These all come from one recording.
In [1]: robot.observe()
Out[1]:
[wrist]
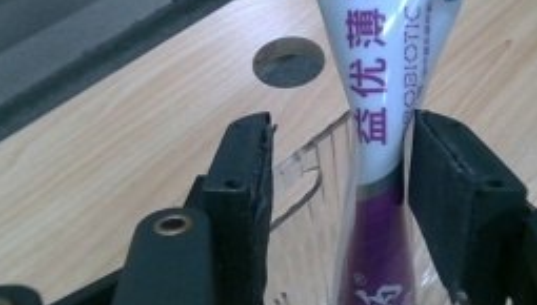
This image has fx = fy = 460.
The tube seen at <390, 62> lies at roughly 8.2 centimetres from the camera.
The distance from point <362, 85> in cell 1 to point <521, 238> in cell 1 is 3.7 centimetres.
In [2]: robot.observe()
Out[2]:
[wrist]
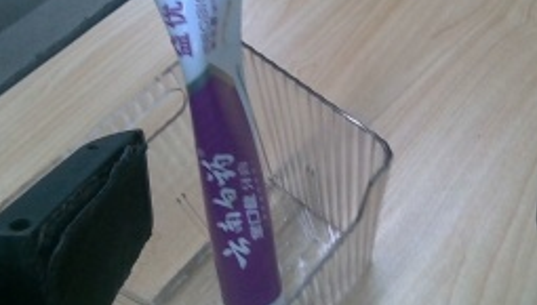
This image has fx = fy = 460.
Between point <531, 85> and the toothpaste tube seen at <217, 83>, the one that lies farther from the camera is point <531, 85>.
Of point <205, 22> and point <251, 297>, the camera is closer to point <205, 22>.
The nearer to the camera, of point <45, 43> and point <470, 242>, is point <470, 242>.
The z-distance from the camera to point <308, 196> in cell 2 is 25.0 centimetres.
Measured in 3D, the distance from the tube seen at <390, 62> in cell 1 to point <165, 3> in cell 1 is 139.3 centimetres.
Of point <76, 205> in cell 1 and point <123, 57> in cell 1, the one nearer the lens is point <76, 205> in cell 1.
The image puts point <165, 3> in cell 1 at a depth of 136.4 centimetres.
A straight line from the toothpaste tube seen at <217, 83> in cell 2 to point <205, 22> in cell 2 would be 2.1 centimetres long.
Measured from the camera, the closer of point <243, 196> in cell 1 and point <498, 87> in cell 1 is point <243, 196> in cell 1.
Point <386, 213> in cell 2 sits 25.4 centimetres from the camera.
